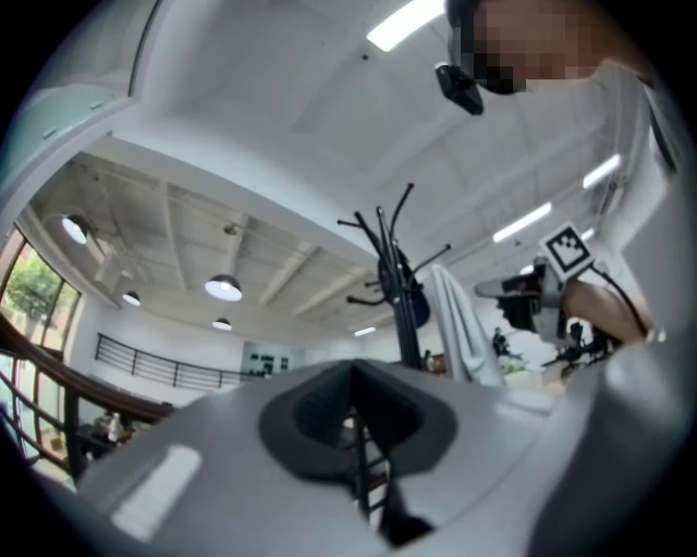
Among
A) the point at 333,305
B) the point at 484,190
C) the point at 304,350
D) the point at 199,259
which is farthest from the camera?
the point at 304,350

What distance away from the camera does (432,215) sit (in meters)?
3.27

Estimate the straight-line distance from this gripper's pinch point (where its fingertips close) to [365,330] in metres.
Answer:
7.91

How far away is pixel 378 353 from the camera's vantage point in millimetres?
7417

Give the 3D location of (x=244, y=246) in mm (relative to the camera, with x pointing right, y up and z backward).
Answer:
(-2587, 745, -3548)

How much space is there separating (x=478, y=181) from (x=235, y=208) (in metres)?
3.89

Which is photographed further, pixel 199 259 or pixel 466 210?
pixel 199 259

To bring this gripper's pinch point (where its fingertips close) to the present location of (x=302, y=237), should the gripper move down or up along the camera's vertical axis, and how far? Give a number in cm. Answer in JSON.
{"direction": "up", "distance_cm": 39.0}

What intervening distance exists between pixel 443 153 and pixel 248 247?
4.49 m

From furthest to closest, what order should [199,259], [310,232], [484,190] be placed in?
[199,259] → [484,190] → [310,232]

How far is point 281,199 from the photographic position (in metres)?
1.10

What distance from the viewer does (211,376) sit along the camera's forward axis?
4.07m

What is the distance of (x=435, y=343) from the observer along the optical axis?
6053 mm

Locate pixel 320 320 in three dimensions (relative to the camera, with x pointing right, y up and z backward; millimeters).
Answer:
(-1396, -2007, -7346)

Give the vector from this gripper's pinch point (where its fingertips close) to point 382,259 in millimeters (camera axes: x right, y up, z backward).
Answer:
(81, 103, -342)

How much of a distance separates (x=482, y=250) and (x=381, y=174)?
12.046 ft

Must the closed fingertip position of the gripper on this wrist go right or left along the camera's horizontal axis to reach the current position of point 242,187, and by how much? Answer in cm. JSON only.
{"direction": "left", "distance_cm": 73.5}

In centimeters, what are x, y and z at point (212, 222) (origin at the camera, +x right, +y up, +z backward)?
(-286.4, 113.4, -272.0)

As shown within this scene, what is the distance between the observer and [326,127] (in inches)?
71.54

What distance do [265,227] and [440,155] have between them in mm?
3534

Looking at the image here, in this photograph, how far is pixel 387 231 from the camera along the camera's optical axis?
1.866 ft

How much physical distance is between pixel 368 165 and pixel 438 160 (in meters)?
1.21

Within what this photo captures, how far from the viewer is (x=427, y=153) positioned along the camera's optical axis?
7.107 ft

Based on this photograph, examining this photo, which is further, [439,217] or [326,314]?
[326,314]

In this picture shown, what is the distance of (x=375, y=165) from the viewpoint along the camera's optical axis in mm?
2372

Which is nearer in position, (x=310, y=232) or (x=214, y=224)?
(x=310, y=232)

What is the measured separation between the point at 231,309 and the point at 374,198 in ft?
20.08
